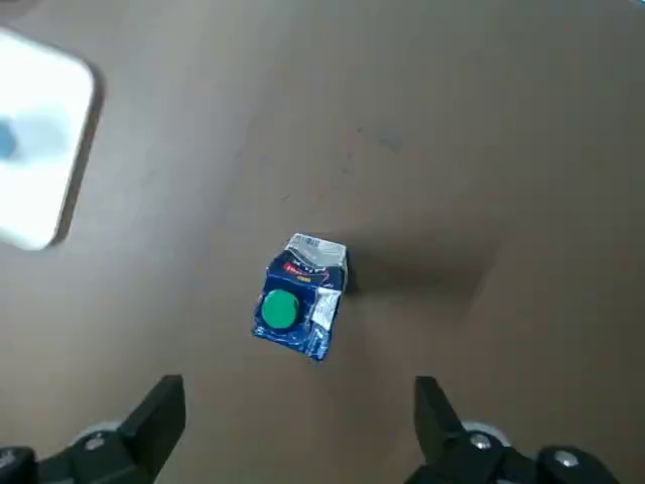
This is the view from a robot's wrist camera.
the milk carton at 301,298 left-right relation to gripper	left
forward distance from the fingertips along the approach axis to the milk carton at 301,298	7.4 inches
